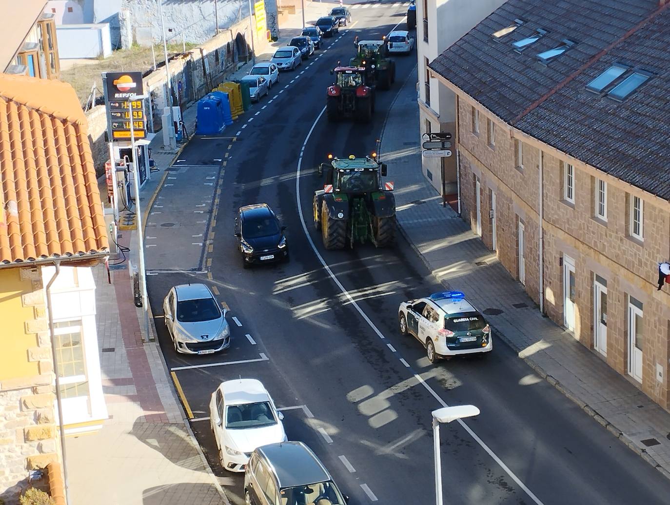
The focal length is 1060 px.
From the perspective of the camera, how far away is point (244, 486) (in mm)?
22938

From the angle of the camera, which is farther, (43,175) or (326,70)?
(326,70)

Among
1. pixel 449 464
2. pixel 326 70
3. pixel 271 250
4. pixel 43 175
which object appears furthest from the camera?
pixel 326 70

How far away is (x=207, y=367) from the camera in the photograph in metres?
29.8

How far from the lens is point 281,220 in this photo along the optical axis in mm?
42375

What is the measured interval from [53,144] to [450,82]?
23.2m

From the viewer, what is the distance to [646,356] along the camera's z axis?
2564cm

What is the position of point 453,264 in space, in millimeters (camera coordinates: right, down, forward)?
(4061, 419, 36406)

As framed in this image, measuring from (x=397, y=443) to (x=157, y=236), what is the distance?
19016mm

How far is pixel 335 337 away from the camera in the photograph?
31.2 meters

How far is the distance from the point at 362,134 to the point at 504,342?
27.5 m

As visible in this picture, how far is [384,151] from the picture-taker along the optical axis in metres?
52.8

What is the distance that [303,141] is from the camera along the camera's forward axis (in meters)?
55.2

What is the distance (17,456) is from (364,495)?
7.66m

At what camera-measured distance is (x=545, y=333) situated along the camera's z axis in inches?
1199

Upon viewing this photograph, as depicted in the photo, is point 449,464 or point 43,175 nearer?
point 43,175

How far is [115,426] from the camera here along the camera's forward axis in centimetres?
2630

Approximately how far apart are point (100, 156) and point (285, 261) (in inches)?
627

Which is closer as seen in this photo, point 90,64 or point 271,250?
point 271,250

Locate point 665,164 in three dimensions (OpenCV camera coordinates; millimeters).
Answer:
(7425, -1973, 23828)

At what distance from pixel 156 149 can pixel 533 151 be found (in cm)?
2716

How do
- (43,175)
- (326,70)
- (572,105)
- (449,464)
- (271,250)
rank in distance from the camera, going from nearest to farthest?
(43,175)
(449,464)
(572,105)
(271,250)
(326,70)

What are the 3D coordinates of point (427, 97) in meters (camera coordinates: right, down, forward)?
(4.19, -7.03, 48.09)
